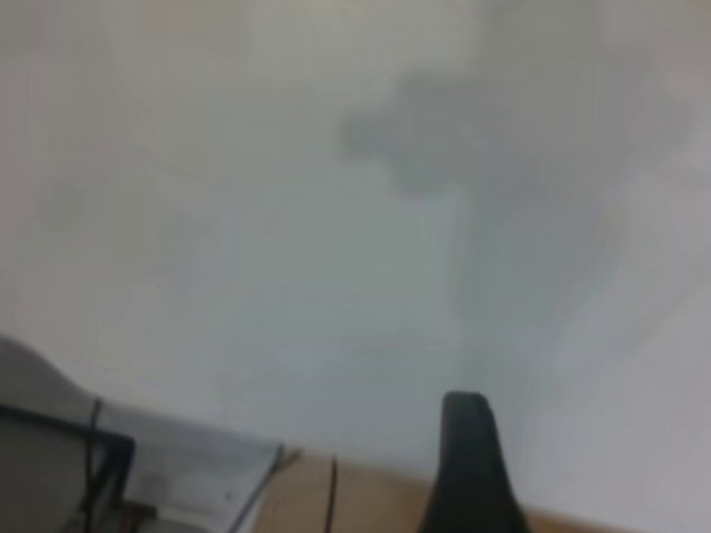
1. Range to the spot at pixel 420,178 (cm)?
Roughly 33.0 centimetres from the viewpoint.
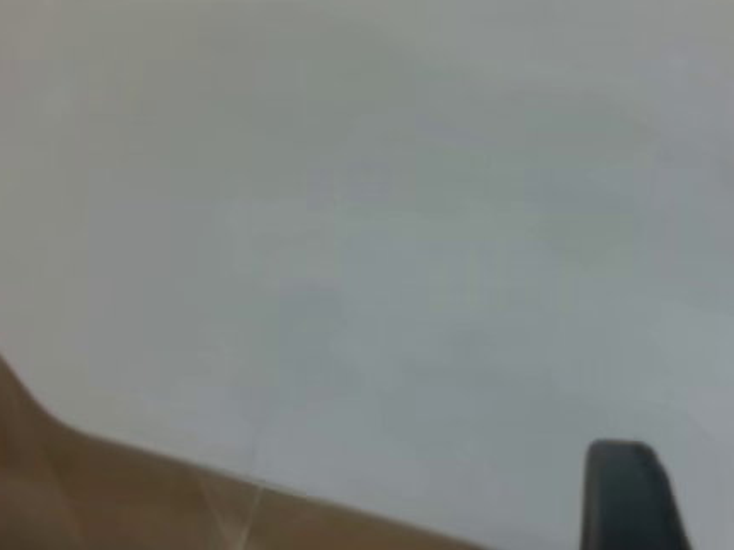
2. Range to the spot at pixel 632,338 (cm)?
Roughly 41.9 centimetres from the viewpoint.
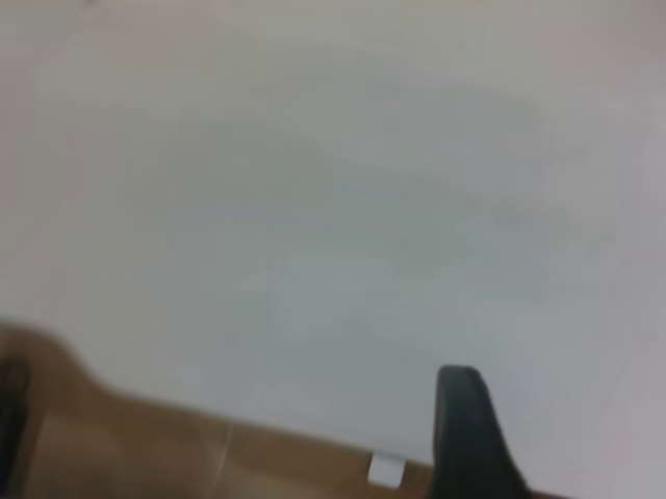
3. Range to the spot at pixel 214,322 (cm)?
Roughly 41.9 centimetres from the viewpoint.
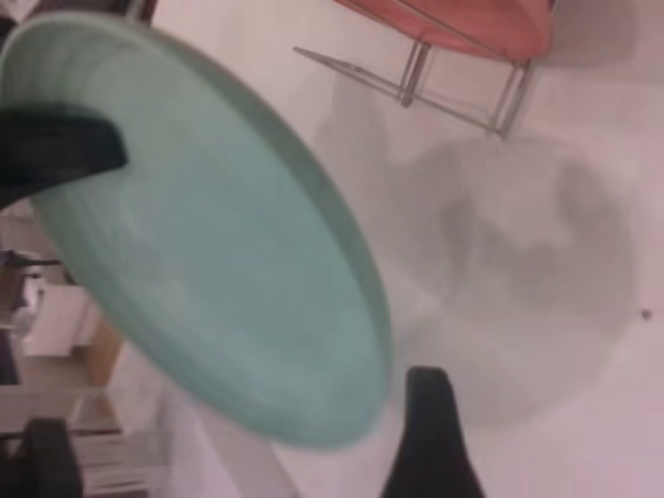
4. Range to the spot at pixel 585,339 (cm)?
Roughly 30.1 centimetres from the viewpoint.
